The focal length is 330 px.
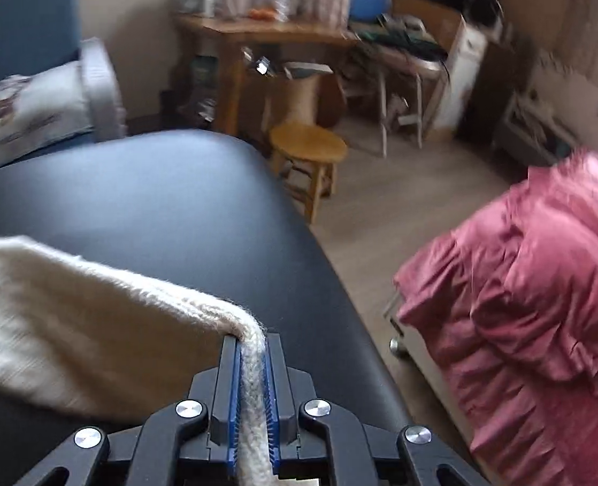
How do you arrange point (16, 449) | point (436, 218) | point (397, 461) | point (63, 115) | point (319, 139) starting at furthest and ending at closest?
point (436, 218) > point (319, 139) > point (63, 115) > point (16, 449) > point (397, 461)

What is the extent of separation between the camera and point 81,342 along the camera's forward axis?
0.165 metres

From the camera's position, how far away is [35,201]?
10.56 inches

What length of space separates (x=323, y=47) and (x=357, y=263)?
2.619 feet

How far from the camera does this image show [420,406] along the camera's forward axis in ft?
2.291

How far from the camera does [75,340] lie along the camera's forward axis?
0.166m

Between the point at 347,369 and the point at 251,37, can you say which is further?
the point at 251,37

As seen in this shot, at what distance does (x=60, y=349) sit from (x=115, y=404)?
54mm

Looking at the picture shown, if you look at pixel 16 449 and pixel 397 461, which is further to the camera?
pixel 16 449

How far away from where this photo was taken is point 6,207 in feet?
0.837

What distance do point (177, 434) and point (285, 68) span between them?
3.400 feet

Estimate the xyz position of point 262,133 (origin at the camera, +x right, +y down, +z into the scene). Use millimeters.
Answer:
(-114, -373, 1071)

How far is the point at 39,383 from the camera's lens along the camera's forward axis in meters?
0.151

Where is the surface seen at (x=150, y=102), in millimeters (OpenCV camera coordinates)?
(-629, -631, 1250)

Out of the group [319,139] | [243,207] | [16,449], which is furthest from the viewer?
[319,139]

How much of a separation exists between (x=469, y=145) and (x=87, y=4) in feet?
7.176

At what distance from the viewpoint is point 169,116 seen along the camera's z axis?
4.088 ft

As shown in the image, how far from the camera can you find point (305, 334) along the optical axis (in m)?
0.234

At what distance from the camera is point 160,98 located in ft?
4.133

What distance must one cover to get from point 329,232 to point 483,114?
62.53 inches

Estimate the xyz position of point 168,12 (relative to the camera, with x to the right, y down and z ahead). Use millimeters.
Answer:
(-474, -944, 1007)

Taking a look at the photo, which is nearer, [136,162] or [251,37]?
[136,162]

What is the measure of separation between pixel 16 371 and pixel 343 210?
3.582 ft
